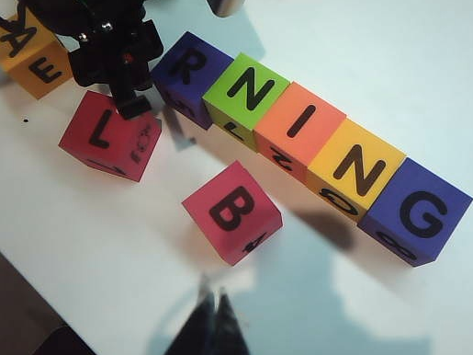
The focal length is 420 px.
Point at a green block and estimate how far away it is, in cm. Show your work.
Pixel: (247, 88)
Endpoints: (226, 129), (265, 66)
Span in pixels = √((265 - 226)² + (129 - 66)²) = 74 px
Actual span ≈ 6.1 cm
Depth = focal length · actual span / span in pixels = 420 · 6.1 / 74 = 34.6 cm
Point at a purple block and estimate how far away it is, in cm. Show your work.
Pixel: (419, 208)
Endpoints: (391, 250), (439, 178)
Span in pixels = √((439 - 391)² + (250 - 178)²) = 87 px
Actual span ≈ 6.3 cm
Depth = focal length · actual span / span in pixels = 420 · 6.3 / 87 = 30.4 cm
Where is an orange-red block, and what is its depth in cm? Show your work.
Pixel: (113, 143)
Endpoints: (72, 120), (151, 152)
Span in pixels = √((151 - 72)² + (152 - 120)²) = 85 px
Actual span ≈ 6.7 cm
Depth = focal length · actual span / span in pixels = 420 · 6.7 / 85 = 33.1 cm
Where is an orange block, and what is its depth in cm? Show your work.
Pixel: (297, 127)
Endpoints: (275, 162), (317, 97)
Span in pixels = √((317 - 275)² + (162 - 97)²) = 77 px
Actual span ≈ 6.1 cm
Depth = focal length · actual span / span in pixels = 420 · 6.1 / 77 = 33.3 cm
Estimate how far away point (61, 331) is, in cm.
96.1
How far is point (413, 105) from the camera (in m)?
0.362
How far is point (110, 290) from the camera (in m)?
0.327
